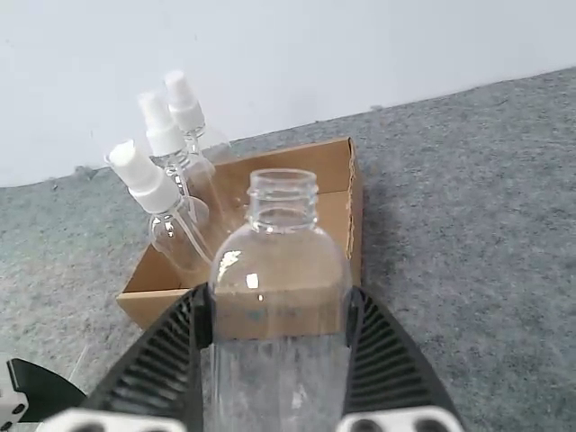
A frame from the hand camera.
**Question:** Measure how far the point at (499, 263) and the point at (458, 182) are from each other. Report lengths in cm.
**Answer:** 8.8

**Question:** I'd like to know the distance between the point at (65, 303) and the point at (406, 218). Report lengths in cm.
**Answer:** 31.5

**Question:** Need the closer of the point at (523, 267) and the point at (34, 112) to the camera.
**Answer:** point at (523, 267)

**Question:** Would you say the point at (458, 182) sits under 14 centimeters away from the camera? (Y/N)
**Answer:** N

